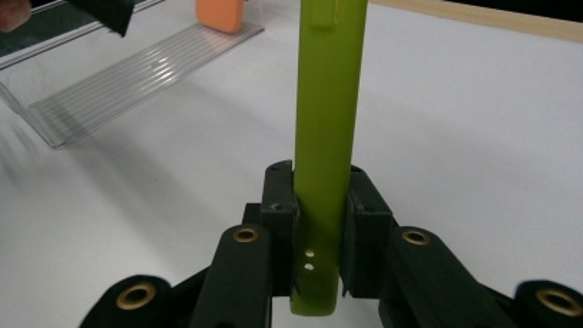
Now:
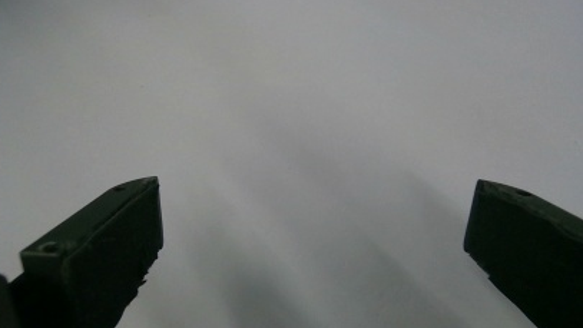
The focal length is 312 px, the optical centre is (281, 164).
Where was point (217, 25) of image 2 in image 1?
[226, 190]
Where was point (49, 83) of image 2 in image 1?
[56, 280]
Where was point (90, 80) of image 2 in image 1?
[99, 274]
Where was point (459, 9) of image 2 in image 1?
[469, 153]
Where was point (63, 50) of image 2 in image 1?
[72, 233]
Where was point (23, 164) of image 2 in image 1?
out of view
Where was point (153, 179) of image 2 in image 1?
on the gripper
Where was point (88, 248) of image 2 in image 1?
on the gripper
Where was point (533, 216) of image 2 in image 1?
on the gripper
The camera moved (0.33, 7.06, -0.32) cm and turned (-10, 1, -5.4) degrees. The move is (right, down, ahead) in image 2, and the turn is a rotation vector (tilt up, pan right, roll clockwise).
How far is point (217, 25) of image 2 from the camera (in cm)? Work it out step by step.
In image 1: (226, 190)
Lens distortion: small
Without the rotation = (226, 190) rotated by (10, -1, 5.4) degrees = (221, 130)
Parallax in y = 130 - 25 = 105 px
Pixels from centre = 130 - 164 = -34 px
Depth = (focal length · move down - pixels from centre · move ahead) / parallax = (312 · 7.06 - (-34) · (-0.32)) / 105 = (2202.72 - 10.88) / 105 = 2191.84 / 105 = 20.9 cm
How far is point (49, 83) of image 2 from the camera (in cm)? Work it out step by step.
In image 1: (56, 280)
Lens distortion: small
Without the rotation = (56, 280) rotated by (10, -1, 5.4) degrees = (50, 202)
Parallax in y = 202 - 83 = 119 px
Pixels from centre = 202 - 164 = 38 px
Depth = (focal length · move down - pixels from centre · move ahead) / parallax = (312 · 7.06 - 38 · (-0.32)) / 119 = (2202.72 - (-12.16)) / 119 = 2214.88 / 119 = 18.6 cm
